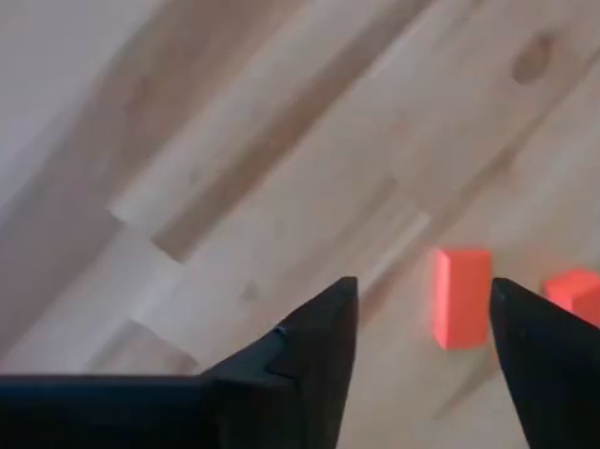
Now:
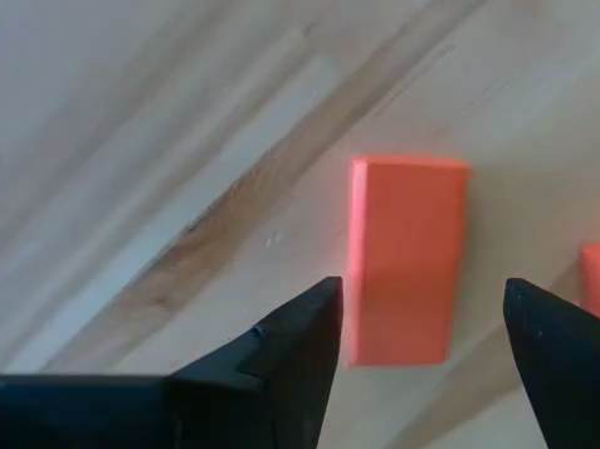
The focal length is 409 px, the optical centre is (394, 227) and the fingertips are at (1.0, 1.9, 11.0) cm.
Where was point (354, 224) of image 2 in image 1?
[442, 285]
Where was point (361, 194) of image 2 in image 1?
[443, 269]
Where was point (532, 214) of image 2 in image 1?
[519, 269]
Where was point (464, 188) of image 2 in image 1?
[489, 260]
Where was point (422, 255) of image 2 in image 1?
[473, 296]
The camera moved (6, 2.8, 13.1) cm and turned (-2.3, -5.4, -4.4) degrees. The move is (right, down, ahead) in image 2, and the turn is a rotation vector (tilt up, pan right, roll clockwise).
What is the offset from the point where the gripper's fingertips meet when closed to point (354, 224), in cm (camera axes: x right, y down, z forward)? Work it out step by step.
Match in image 1: (442, 285)
Lens distortion: small
With the camera's turn undone = (442, 285) rotated by (2.3, 5.4, 4.4) degrees = (477, 274)
Parallax in x = 477 - 354 = 123 px
Pixels from centre = 477 - 394 = 83 px
Depth = (focal length * move right - pixels from centre * move ahead) / parallax = (409 * 6 - 83 * 13.1) / 123 = (2454 - 1087.3) / 123 = 1366.7 / 123 = 11.1 cm
Right of the camera = (x - centre x) * depth / focal length = (354 - 394) * 11.1 / 409 = -1.1 cm
Down from the camera = (y - centre y) * depth / focal length = (224 - 227) * 11.1 / 409 = -0.1 cm
From the fingertips = (right, down, depth) - fingertips = (-1.1, -0.1, 11.1) - (1.0, 1.9, 11.0) = (-2.1, -2.0, 0.1) cm
Would the fingertips close on that exact spot? no
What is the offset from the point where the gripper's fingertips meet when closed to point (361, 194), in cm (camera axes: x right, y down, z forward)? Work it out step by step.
Match in image 1: (443, 269)
Lens distortion: small
With the camera's turn undone = (443, 269) rotated by (2.3, 5.4, 4.4) degrees = (480, 258)
Parallax in x = 480 - 361 = 119 px
Pixels from centre = 480 - 394 = 86 px
Depth = (focal length * move right - pixels from centre * move ahead) / parallax = (409 * 6 - 86 * 13.1) / 119 = (2454 - 1126.6) / 119 = 1327.4 / 119 = 11.2 cm
Right of the camera = (x - centre x) * depth / focal length = (361 - 394) * 11.2 / 409 = -0.9 cm
Down from the camera = (y - centre y) * depth / focal length = (194 - 227) * 11.2 / 409 = -0.9 cm
From the fingertips = (right, down, depth) - fingertips = (-0.9, -0.9, 11.2) - (1.0, 1.9, 11.0) = (-1.9, -2.8, 0.2) cm
Would the fingertips close on that exact spot? no
